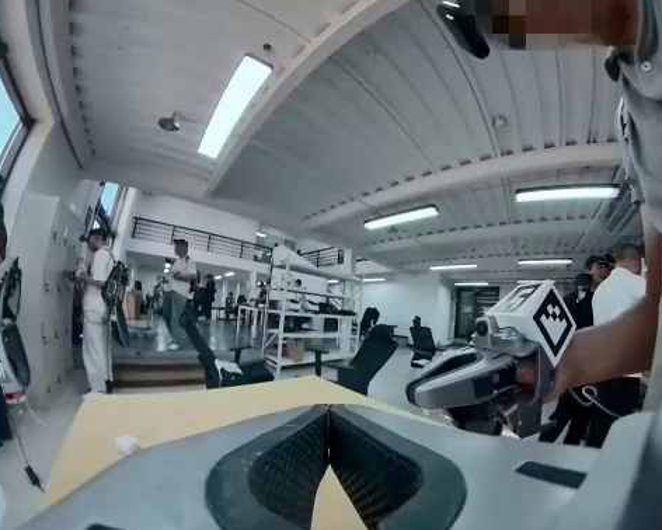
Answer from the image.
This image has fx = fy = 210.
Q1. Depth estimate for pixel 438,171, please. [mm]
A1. 2115 mm

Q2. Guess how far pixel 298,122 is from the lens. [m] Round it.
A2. 1.69 m

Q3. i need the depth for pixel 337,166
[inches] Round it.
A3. 85 in

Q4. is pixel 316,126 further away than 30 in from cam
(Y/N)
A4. Y

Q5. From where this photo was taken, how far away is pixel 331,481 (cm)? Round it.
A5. 24 cm

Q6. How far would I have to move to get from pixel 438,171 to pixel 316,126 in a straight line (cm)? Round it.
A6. 132 cm

